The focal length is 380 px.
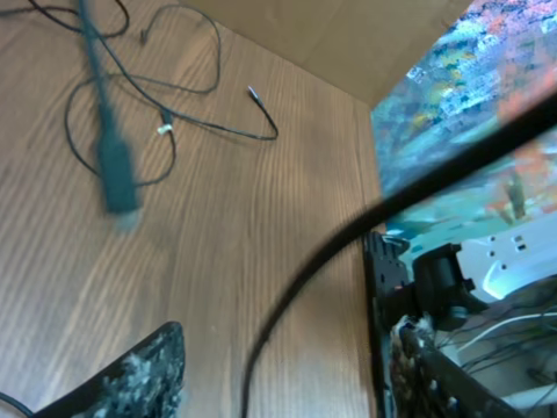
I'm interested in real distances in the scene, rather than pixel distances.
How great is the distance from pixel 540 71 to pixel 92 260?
0.946m

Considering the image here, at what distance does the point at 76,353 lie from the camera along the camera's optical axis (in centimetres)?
35.6

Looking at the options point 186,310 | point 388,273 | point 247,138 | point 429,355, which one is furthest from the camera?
point 247,138

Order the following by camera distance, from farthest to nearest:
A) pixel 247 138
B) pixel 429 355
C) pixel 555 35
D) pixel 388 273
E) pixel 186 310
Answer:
pixel 555 35 → pixel 247 138 → pixel 388 273 → pixel 186 310 → pixel 429 355

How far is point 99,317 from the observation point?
381mm

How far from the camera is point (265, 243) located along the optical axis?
20.88 inches

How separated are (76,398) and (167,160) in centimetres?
49.4

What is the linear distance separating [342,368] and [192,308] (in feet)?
0.683

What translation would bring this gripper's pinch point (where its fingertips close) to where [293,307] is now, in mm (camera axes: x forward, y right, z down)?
(399, 17, 95)

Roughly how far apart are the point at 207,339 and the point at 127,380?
1.238ft

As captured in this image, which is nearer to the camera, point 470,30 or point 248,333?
point 248,333

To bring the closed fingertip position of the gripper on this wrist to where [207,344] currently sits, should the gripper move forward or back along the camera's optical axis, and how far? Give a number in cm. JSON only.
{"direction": "forward", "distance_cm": 32.1}

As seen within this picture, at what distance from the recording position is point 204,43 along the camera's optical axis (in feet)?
2.364

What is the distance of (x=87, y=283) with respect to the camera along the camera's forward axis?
0.394 metres

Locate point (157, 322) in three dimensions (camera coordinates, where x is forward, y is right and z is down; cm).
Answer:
(40.6, -12.9, 12.0)

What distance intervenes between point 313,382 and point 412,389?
1.342 feet

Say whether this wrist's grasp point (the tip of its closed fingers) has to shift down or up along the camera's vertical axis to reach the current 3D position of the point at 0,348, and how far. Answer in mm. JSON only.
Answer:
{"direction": "down", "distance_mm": 87}

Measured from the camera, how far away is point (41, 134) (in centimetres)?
46.0

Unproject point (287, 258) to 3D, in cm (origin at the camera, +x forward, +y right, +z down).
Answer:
(53.5, 1.3, 7.0)

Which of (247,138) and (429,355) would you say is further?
(247,138)

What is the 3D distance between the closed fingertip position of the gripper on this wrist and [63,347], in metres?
0.341

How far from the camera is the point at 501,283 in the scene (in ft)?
1.275

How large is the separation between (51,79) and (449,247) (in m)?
0.557

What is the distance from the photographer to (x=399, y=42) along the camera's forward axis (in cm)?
78.2

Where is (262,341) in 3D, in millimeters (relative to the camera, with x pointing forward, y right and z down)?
(449, -18, 158)

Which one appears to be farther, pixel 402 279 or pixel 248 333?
pixel 402 279

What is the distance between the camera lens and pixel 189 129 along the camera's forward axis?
22.82 inches
